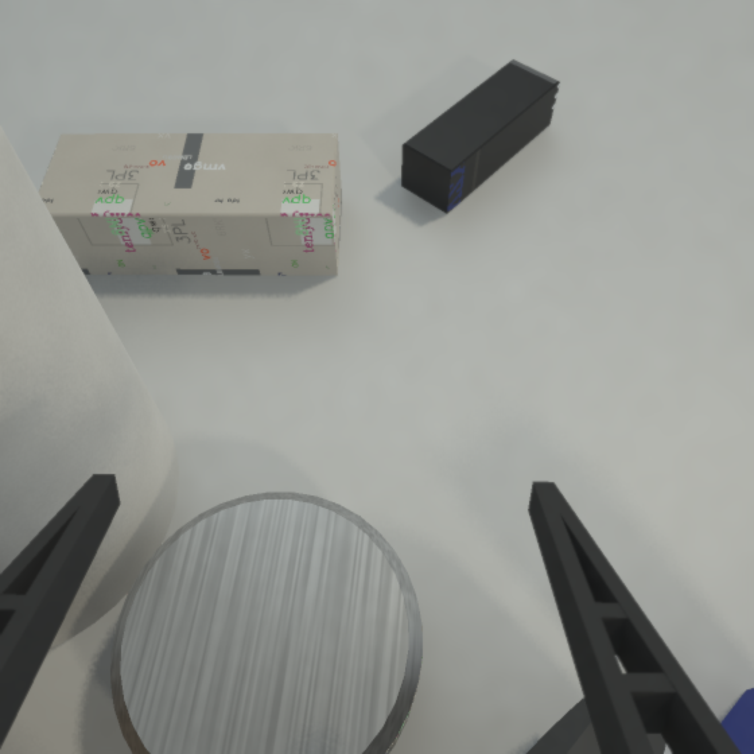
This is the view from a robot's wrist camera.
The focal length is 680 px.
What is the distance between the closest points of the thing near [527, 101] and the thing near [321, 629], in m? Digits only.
0.158
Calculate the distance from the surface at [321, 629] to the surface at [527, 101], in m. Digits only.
0.251
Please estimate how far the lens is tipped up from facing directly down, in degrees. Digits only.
32
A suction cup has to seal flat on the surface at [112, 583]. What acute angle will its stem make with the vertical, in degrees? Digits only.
89
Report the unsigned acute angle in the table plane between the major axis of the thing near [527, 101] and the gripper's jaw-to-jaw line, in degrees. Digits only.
49
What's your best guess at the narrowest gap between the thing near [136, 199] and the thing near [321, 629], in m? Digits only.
0.112
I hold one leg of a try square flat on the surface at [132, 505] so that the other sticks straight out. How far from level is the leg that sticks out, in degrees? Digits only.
1
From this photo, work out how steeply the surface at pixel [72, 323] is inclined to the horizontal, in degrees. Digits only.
89
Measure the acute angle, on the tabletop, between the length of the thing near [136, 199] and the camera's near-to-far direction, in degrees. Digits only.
88
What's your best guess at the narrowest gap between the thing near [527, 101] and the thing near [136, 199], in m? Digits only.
0.028
